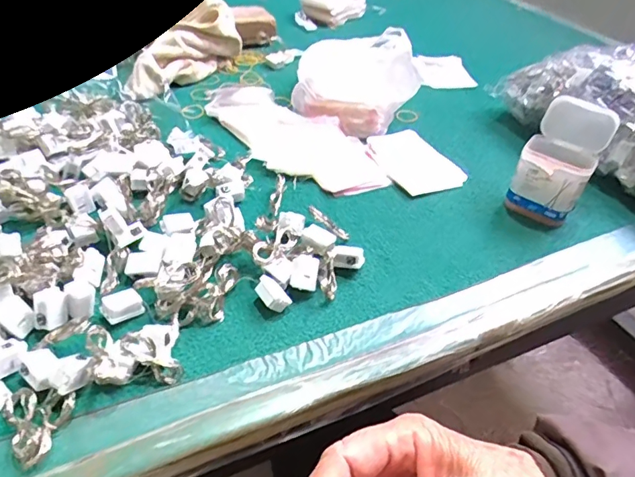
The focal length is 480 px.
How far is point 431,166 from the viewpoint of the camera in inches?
21.39

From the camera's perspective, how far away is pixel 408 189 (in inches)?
20.26

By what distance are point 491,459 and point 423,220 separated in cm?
28.7

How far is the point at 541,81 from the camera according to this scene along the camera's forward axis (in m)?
0.60

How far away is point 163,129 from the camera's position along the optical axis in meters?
0.56

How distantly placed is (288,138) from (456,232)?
0.722 feet

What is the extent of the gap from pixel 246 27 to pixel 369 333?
566mm

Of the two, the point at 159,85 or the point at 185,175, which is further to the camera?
the point at 159,85

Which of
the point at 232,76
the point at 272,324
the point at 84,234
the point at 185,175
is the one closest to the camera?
the point at 272,324

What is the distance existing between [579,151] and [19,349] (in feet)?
1.65

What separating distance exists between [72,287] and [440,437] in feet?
0.90

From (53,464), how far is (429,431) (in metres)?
0.22

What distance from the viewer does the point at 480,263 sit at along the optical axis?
44.2 cm

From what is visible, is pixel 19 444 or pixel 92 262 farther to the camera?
pixel 92 262

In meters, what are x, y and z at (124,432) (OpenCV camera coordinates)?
(-0.120, 0.121, 0.299)

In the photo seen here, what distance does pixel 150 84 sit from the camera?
58.3cm

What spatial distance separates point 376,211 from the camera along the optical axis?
0.49 meters

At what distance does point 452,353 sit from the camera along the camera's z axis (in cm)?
37.3

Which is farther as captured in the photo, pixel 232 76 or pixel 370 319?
pixel 232 76

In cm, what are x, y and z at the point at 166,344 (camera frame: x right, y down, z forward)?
(-10.4, 7.3, 33.0)

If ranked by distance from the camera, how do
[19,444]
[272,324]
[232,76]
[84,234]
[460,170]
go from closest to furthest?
[19,444], [272,324], [84,234], [460,170], [232,76]

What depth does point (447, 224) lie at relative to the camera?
48.5cm

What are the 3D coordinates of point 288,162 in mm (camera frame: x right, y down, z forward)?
(-32, -84, 529)
